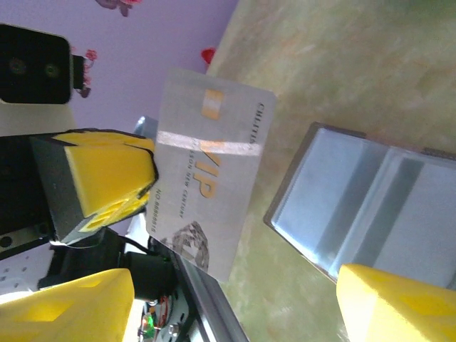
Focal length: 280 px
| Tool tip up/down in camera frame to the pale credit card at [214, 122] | Up. |
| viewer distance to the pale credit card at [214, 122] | 11.3 centimetres. |
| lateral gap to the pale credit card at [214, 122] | Left 0.8 centimetres. |
